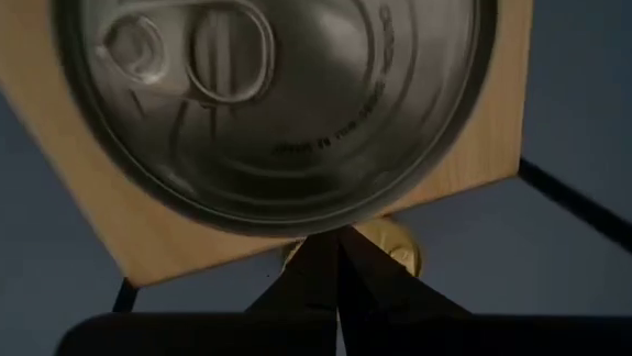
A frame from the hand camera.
Question: Say the depth of the spot at pixel (x=610, y=234). Round it.
Answer: Depth: 29 cm.

Question: Estimate the camera's range to the spot at pixel (x=58, y=224). Round it.
Answer: About 19 cm from the camera.

Question: The spot at pixel (x=430, y=277) is how far from the spot at pixel (x=484, y=121)? Round it.
Answer: About 15 cm apart.

Question: The spot at pixel (x=598, y=49) — depth? Round it.
Answer: It's 21 cm away.

Question: How far into the scene is the spot at pixel (x=17, y=119), counting from the camera? Round it.
Answer: 16 cm from the camera.

Question: So how far away from us is the spot at pixel (x=223, y=301) in this picture? Round it.
Answer: Maybe 24 cm.

Question: Quick one: depth of the spot at pixel (x=430, y=277)? Round it.
Answer: Roughly 27 cm.

